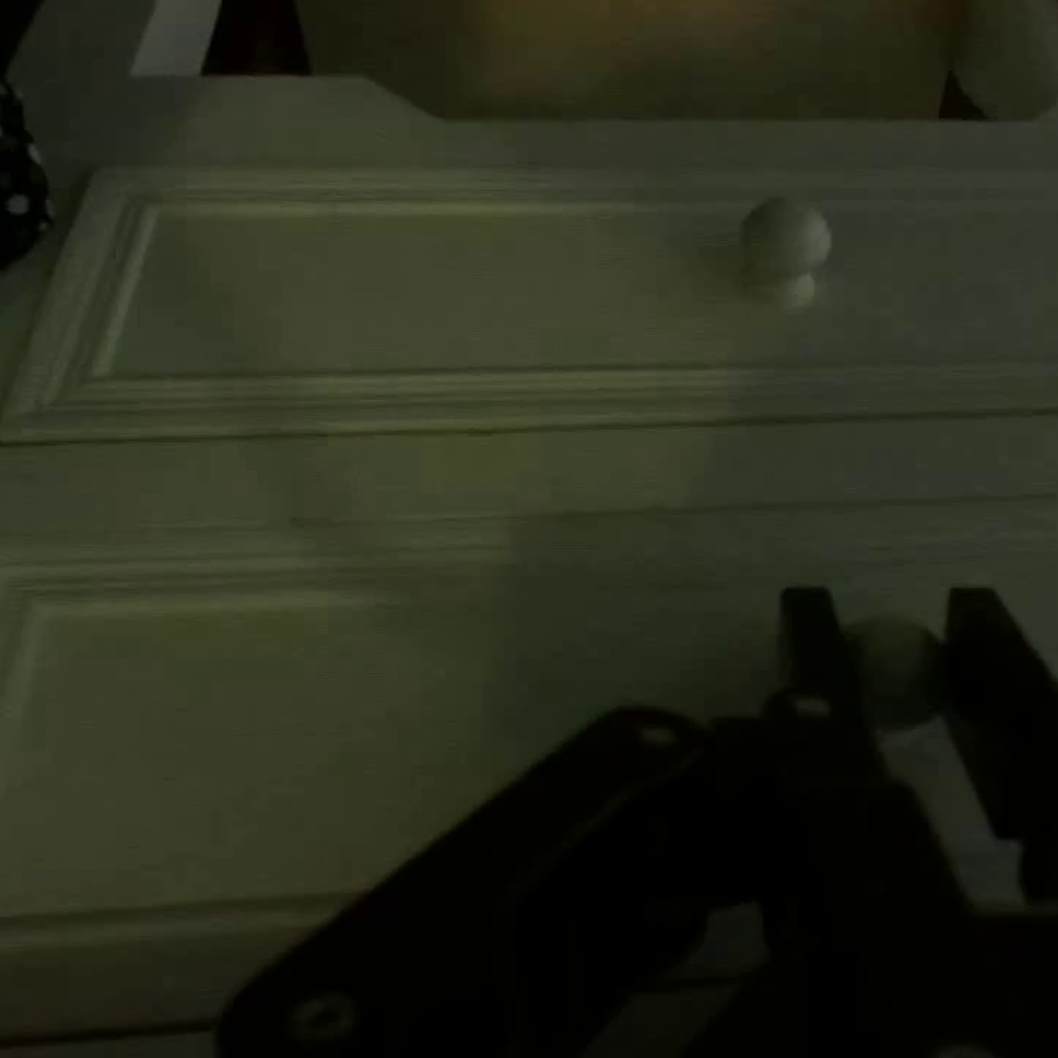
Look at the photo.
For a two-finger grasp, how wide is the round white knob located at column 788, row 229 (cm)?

1.8 centimeters

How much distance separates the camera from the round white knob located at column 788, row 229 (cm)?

22.0 centimeters

